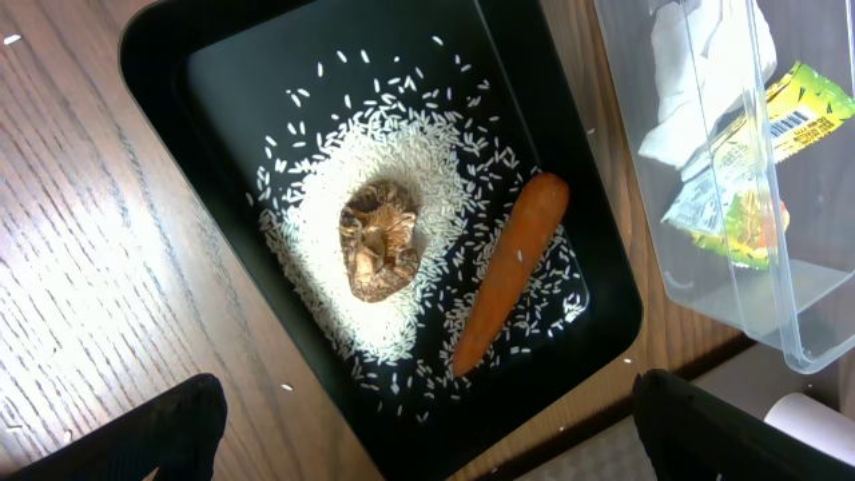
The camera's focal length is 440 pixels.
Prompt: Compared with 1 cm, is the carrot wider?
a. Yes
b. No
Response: a. Yes

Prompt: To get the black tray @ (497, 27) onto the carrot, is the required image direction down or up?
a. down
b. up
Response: a. down

